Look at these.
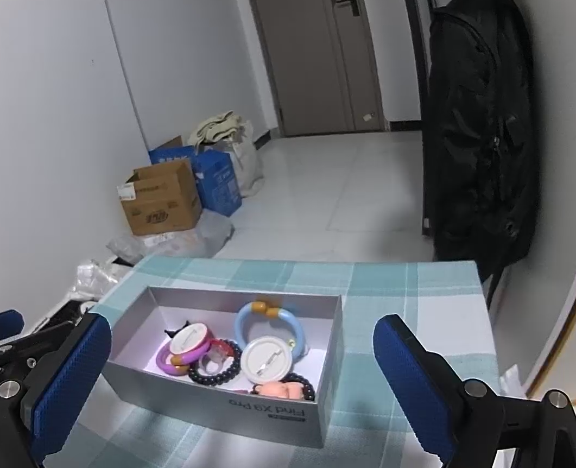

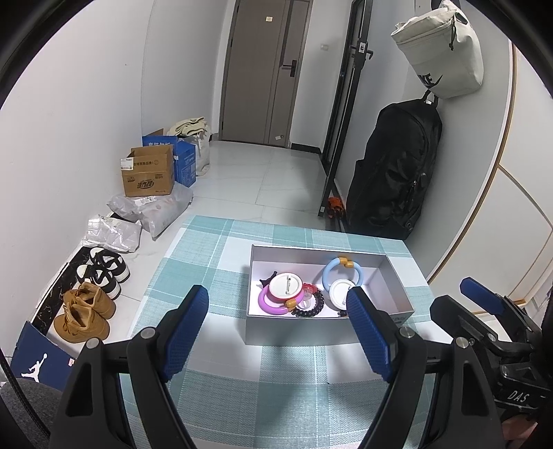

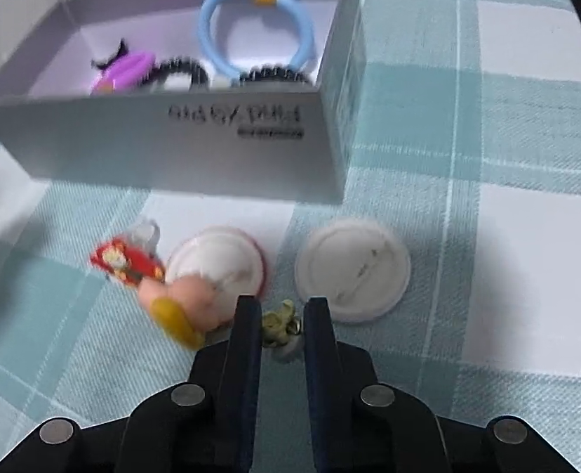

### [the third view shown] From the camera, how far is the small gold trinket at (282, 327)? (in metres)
It's roughly 0.12 m from the lens.

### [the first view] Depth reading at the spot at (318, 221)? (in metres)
The spot at (318, 221) sits about 1.36 m away.

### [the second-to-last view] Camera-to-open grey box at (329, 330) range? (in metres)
I'd estimate 0.19 m.

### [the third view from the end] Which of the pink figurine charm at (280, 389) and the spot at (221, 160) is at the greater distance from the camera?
The spot at (221, 160) is farther.

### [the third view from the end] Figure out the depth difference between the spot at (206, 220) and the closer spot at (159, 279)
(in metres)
The spot at (206, 220) is 0.86 m farther back.

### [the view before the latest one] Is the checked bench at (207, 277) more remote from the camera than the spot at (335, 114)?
nope

